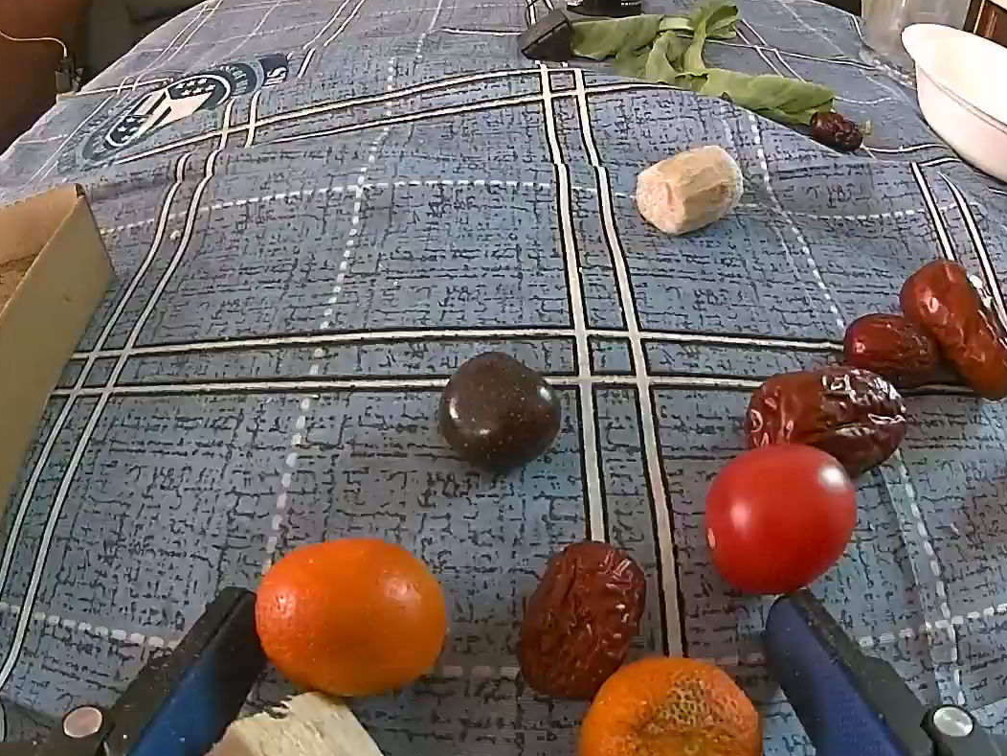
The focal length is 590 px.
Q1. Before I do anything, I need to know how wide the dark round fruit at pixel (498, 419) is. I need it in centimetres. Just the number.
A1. 2.6

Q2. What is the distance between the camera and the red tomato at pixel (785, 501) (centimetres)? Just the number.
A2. 10.0

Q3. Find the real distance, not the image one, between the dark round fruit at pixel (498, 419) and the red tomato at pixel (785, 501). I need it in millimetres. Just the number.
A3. 61

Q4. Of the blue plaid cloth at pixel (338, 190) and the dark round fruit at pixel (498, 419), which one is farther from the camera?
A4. blue plaid cloth

